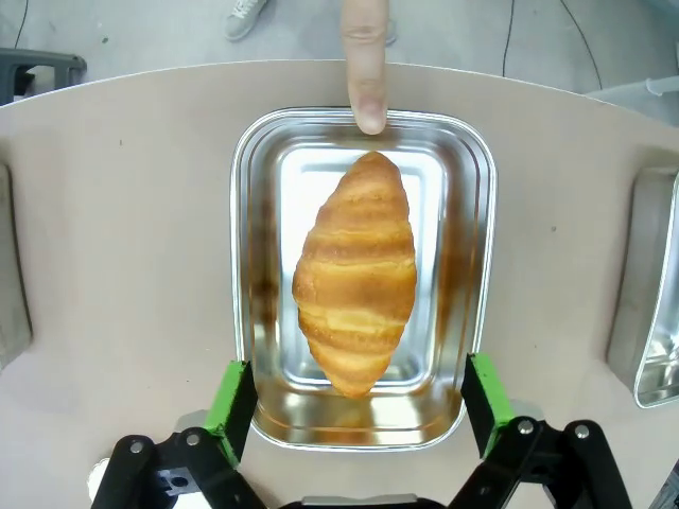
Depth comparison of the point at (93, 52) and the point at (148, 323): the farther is the point at (93, 52).
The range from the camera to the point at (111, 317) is 250 millimeters.
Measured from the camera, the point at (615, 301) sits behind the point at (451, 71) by 33 millimeters.
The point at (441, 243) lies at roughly 230 millimeters from the camera.
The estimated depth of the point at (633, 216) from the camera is 221 millimeters.
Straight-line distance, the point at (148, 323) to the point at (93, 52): 1320 millimeters.
